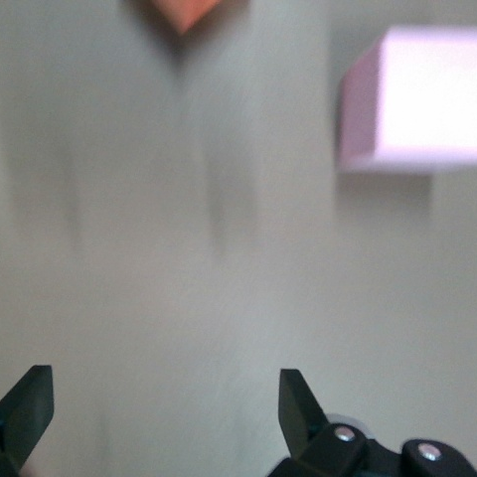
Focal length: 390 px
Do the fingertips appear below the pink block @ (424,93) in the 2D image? yes
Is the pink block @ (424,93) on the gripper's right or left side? right
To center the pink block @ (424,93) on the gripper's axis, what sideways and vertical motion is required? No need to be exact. right 0.13 meters, up 0.13 meters
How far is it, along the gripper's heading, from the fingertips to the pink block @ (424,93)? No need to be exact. 0.04 meters
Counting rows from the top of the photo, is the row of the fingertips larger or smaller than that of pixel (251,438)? smaller
